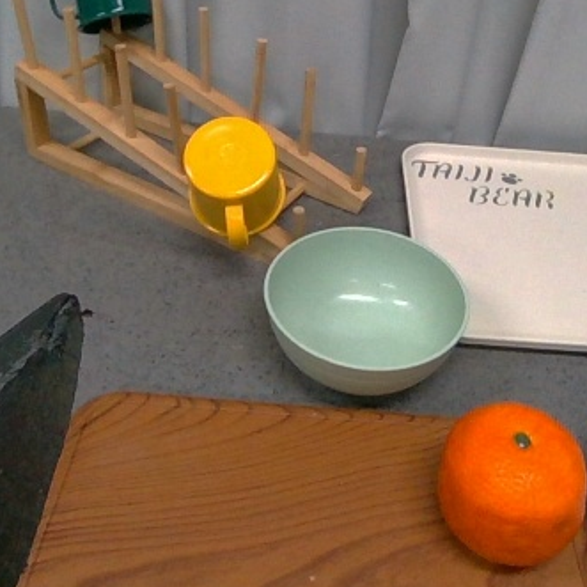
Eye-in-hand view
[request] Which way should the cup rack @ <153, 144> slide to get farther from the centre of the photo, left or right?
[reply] left
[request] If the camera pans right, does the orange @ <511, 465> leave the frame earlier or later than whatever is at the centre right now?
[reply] later
